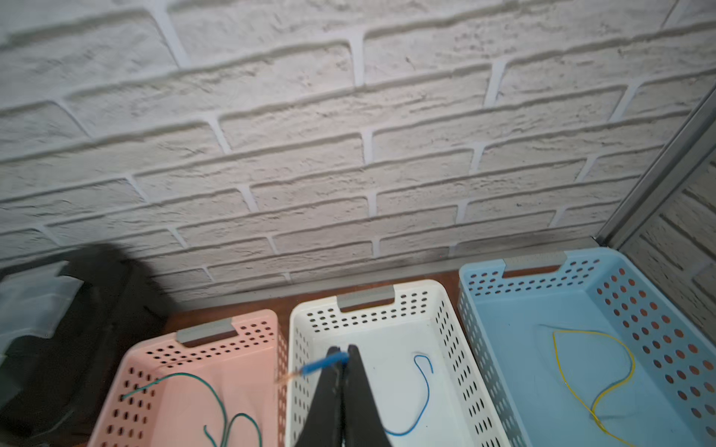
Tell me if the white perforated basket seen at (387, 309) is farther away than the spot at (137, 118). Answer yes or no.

Yes

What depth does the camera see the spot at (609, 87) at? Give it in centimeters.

The depth is 28.4 centimeters.

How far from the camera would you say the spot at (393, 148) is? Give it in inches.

It's about 12.4 inches away.

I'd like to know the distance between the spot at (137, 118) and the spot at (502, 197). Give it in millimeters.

My estimate is 483 millimeters.

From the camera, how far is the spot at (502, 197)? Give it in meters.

The spot at (502, 197) sits about 0.383 meters away.

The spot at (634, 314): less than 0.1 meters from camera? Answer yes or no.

No

